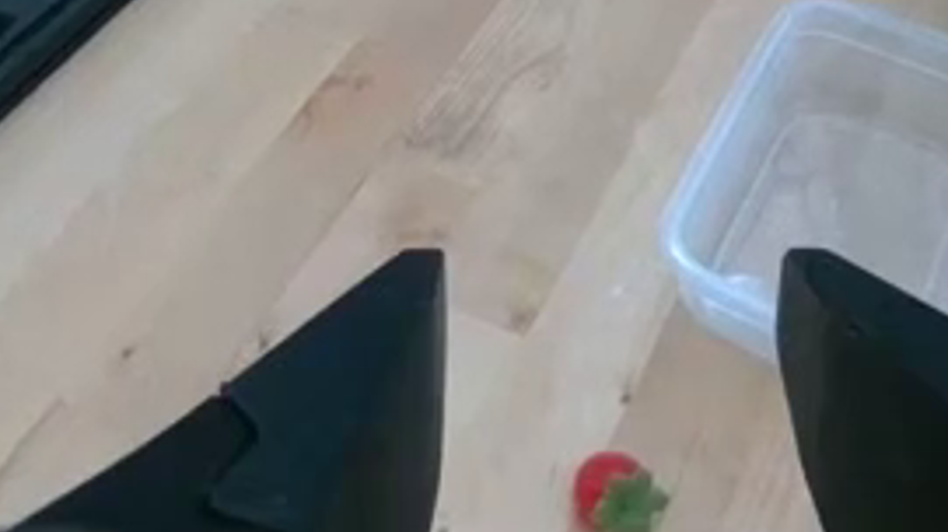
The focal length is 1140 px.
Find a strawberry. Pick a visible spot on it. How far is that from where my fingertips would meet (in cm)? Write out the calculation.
Where the fingertips would meet: at (624, 309), depth ~ 11.0 cm
Strawberry: at (617, 491), depth ~ 37.9 cm
Ahead = object depth - fingertip depth = 37.9 - 11.0 = 26.9 cm
Right of the fingertips ~ 2.3 cm
Down from the fingertips ~ 10.8 cm
Total distance = sqrt(ahead**2 + right**2 + down**2) = sqrt(26.9**2 + 2.3**2 + 10.8**2) = 29.1 cm
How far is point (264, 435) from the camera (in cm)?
6.9
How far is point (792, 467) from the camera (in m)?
0.41
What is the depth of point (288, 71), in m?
0.52
